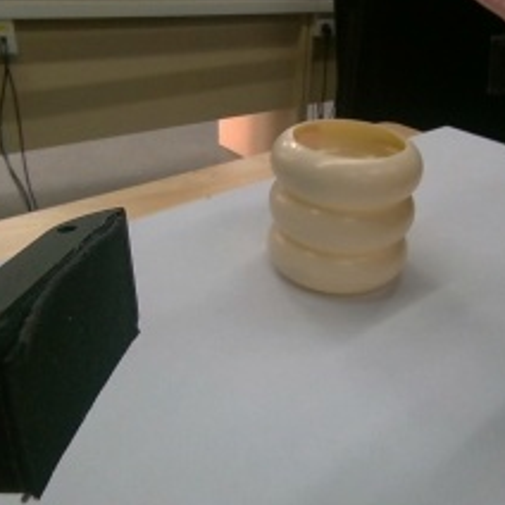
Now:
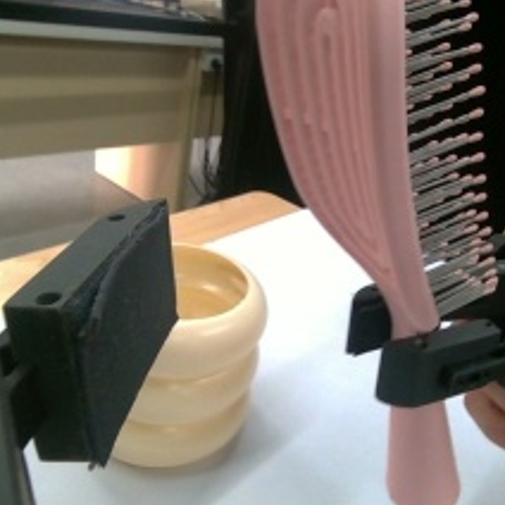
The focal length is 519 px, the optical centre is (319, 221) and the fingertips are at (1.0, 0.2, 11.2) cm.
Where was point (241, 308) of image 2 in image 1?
[400, 156]
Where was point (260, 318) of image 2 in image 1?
[417, 168]
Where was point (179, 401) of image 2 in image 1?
[350, 232]
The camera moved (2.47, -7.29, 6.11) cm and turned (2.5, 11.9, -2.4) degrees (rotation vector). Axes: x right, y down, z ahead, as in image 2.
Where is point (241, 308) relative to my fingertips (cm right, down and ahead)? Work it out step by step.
In image 1: (400, 156)
Lens distortion: small
With the camera's turn undone = (400, 156) rotated by (-2.5, -11.9, 2.4) degrees = (294, 181)
Disparity in y = 181 - 308 = -127 px
Pixels from centre = 181 - 221 = -40 px
Depth = (focal length * move down - pixels from centre * move ahead) / disparity = (519 * (-7.29) - (-40) * 6.11) / (-127) = (-3783.51 - (-244.4)) / (-127) = -3539.11 / (-127) = 27.9 cm
Right of the camera = (x - centre x) * depth / focal length = (241 - 319) * 27.9 / 519 = -4.2 cm
Down from the camera = (y - centre y) * depth / focal length = (308 - 221) * 27.9 / 519 = 4.7 cm
Offset = (right, down, depth) - fingertips = (-4.2, 4.7, 27.9) - (1.0, 0.2, 11.2) = (-5.2, 4.5, 16.7) cm
If I closed now, would that point be between the fingertips? no
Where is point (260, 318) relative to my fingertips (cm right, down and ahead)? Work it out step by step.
In image 1: (417, 168)
Lens distortion: small
With the camera's turn undone = (417, 168) rotated by (-2.5, -11.9, 2.4) degrees = (310, 193)
Disparity in y = 193 - 318 = -125 px
Pixels from centre = 193 - 221 = -28 px
Depth = (focal length * move down - pixels from centre * move ahead) / disparity = (519 * (-7.29) - (-28) * 6.11) / (-125) = (-3783.51 - (-171.08)) / (-125) = -3612.43 / (-125) = 28.9 cm
Right of the camera = (x - centre x) * depth / focal length = (260 - 319) * 28.9 / 519 = -3.3 cm
Down from the camera = (y - centre y) * depth / focal length = (318 - 221) * 28.9 / 519 = 5.4 cm
Offset = (right, down, depth) - fingertips = (-3.3, 5.4, 28.9) - (1.0, 0.2, 11.2) = (-4.3, 5.2, 17.7) cm
If I closed now, would that point be between the fingertips? no
